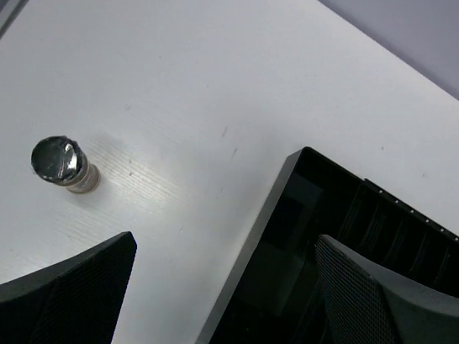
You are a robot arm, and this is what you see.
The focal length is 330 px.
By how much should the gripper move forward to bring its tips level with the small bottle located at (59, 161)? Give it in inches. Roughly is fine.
It's 5 inches.
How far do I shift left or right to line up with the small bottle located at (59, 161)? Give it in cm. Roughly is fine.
My estimate is 15 centimeters to the left.
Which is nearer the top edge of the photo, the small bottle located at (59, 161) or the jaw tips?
The small bottle located at (59, 161) is nearer the top of the photo than the jaw tips.
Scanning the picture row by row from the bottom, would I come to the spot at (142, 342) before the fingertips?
Yes.
